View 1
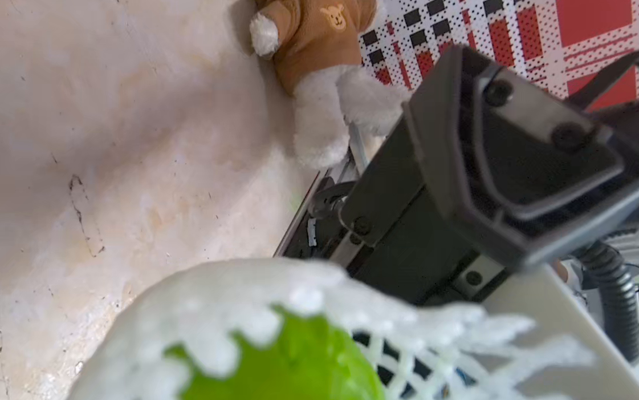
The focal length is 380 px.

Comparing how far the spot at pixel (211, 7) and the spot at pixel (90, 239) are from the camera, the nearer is the spot at pixel (90, 239).
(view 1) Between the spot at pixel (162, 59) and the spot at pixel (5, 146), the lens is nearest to the spot at pixel (5, 146).
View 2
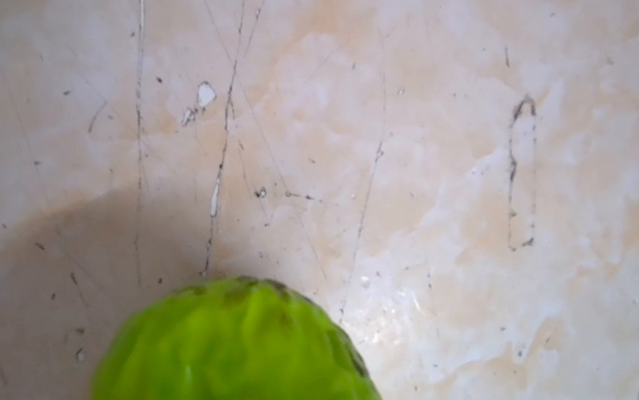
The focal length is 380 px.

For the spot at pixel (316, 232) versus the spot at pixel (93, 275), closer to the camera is the spot at pixel (93, 275).
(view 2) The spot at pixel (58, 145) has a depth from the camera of 0.11 m.
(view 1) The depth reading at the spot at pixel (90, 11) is 0.29 m.
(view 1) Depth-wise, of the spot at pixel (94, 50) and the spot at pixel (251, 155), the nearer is the spot at pixel (94, 50).
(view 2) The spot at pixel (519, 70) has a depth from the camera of 0.18 m.
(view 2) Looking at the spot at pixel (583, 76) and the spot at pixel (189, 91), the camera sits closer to the spot at pixel (189, 91).
